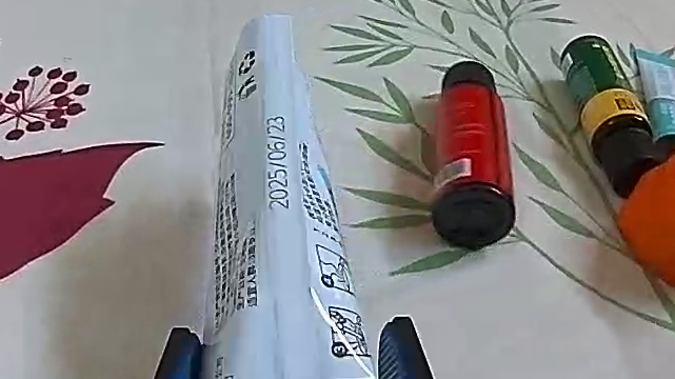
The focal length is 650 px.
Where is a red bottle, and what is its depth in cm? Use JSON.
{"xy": [476, 175], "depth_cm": 16.9}
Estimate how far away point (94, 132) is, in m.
0.21
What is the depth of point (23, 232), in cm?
17.8
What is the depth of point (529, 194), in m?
0.20
